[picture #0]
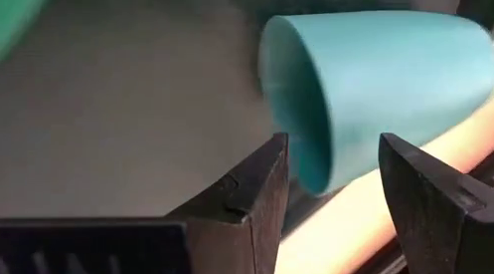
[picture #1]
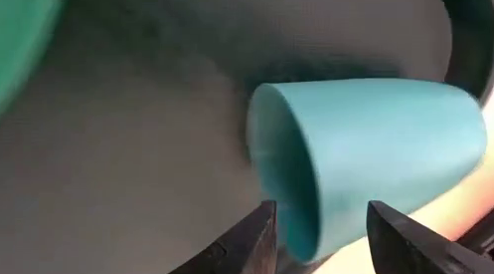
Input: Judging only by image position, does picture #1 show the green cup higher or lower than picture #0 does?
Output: Lower.
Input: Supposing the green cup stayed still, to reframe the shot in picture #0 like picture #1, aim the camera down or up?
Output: Up.
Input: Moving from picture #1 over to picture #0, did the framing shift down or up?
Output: Down.
